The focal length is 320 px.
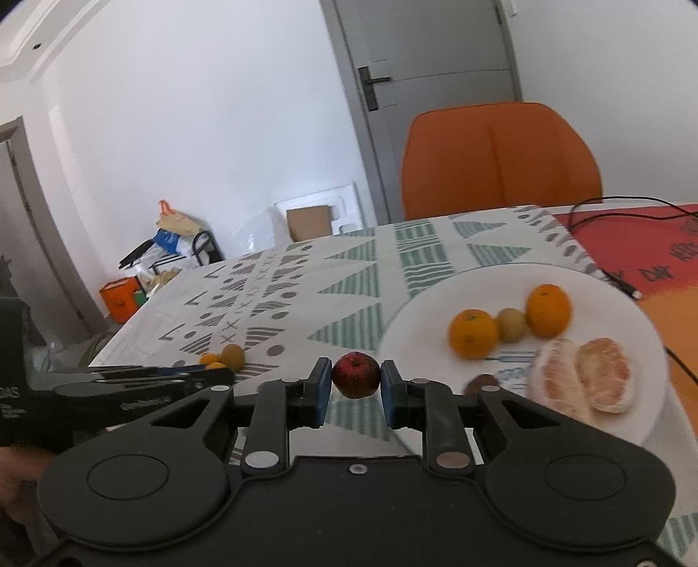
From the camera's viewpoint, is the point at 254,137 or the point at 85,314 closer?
the point at 254,137

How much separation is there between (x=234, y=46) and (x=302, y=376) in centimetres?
179.9

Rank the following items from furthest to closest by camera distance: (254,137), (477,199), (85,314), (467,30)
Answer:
(85,314), (254,137), (467,30), (477,199)

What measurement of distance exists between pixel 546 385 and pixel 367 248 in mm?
315

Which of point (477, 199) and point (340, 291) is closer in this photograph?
point (340, 291)

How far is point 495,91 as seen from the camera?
1.31m

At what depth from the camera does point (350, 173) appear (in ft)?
5.36

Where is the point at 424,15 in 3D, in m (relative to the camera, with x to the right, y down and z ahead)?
(0.314, -1.326, 1.137)

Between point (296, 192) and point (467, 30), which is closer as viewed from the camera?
point (467, 30)

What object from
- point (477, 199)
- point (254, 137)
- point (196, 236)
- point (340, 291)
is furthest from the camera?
point (196, 236)

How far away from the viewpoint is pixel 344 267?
0.42m

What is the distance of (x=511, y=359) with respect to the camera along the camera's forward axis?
0.22m

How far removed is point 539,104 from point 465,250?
550mm

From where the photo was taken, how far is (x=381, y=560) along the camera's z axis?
34 mm

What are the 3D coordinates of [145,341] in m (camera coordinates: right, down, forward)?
(-0.305, 0.076, 0.388)

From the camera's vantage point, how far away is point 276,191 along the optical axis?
5.632ft

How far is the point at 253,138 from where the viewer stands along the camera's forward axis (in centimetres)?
156.3

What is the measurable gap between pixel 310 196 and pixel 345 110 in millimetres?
500

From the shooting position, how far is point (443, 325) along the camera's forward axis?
254mm

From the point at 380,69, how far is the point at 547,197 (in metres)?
1.15

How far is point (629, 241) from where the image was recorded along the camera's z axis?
0.32 meters

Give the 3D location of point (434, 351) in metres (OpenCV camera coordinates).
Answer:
(0.057, 0.047, 0.239)

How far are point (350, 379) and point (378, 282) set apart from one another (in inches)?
9.69
